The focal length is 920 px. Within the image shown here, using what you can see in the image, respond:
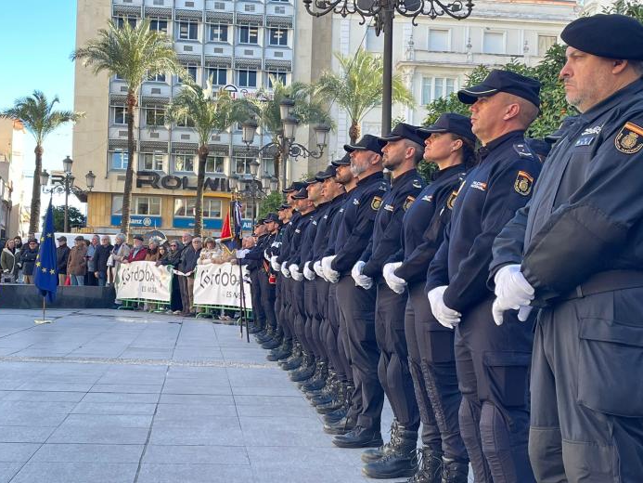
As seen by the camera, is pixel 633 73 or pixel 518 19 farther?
pixel 518 19

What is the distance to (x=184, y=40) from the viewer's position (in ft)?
220

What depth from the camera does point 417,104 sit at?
2280 inches

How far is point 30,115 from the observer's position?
57057 millimetres

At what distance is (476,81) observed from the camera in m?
14.3

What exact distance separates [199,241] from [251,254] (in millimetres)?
7664

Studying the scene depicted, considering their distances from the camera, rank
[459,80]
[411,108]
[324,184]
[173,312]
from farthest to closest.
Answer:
[459,80]
[411,108]
[173,312]
[324,184]

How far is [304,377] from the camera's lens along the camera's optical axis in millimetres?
10552

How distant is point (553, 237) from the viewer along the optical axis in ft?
10.9

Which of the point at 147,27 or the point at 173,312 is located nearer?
the point at 173,312

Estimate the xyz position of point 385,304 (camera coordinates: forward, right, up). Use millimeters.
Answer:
(6408, 446, -436)

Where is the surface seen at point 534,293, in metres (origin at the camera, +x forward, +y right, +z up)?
(3.44, 0.80, -0.20)

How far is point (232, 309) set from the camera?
21.5 metres

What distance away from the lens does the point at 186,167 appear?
221 feet

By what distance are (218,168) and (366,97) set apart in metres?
23.9

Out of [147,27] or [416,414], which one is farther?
[147,27]

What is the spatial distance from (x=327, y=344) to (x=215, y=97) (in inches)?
2109

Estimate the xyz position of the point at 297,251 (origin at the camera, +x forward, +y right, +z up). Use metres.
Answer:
(10.54, -0.28, -0.11)

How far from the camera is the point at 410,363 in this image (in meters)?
5.76

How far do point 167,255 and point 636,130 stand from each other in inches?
849

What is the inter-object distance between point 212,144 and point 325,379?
5789cm

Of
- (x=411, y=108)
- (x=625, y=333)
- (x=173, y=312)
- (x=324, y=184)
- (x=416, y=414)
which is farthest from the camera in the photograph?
(x=411, y=108)

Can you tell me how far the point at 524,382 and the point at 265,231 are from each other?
38.9ft
